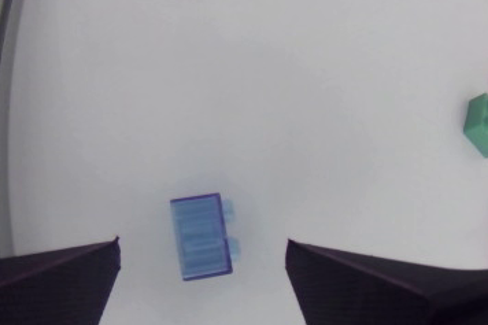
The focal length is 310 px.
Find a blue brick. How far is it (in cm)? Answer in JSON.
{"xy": [202, 235], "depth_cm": 11.5}
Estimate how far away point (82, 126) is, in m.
0.151
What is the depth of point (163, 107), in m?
0.154
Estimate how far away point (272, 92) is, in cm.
15.7
